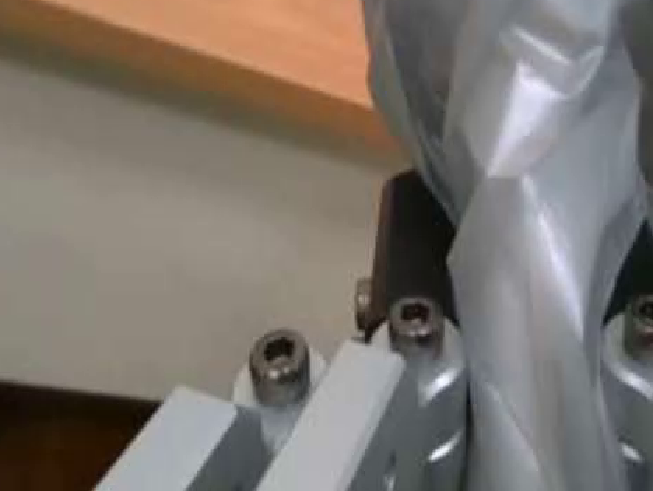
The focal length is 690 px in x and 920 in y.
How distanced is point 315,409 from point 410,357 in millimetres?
21

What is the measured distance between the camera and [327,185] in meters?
0.307

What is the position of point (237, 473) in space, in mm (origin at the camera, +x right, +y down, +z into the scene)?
(-10, 21, 89)

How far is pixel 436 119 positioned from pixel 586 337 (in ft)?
0.130

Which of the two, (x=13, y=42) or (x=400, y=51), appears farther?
(x=13, y=42)

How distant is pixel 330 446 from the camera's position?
78 millimetres

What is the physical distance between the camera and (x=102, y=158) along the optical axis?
295 mm

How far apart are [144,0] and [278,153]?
0.070 meters

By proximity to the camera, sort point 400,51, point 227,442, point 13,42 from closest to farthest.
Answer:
point 227,442 → point 400,51 → point 13,42

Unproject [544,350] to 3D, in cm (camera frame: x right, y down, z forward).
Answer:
(3.0, 1.1, 9.4)

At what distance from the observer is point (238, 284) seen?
33.2cm

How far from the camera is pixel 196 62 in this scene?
0.867 ft

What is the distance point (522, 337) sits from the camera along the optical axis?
95mm

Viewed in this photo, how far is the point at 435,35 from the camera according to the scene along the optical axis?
0.373 ft

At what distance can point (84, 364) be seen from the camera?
1.143 ft

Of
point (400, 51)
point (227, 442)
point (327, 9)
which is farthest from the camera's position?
point (327, 9)

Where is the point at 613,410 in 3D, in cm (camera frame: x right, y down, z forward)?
(4.1, 1.8, 9.5)

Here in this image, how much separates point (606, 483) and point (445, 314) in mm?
29

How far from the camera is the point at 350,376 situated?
8.8 cm

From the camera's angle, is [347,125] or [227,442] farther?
[347,125]

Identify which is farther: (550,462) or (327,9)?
(327,9)

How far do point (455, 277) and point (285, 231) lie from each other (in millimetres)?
217
